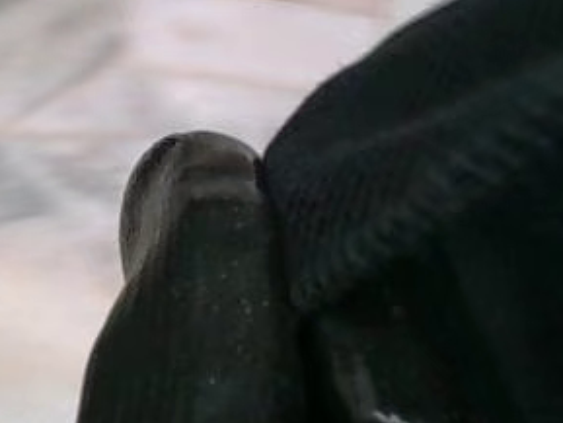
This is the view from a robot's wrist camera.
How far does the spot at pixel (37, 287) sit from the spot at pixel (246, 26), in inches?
14.2
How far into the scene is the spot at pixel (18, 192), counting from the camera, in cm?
79.6
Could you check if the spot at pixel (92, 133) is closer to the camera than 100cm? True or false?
true
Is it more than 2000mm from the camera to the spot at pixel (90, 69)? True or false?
false
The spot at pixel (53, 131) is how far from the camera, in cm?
81.7
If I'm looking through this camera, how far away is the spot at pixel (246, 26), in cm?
86.9
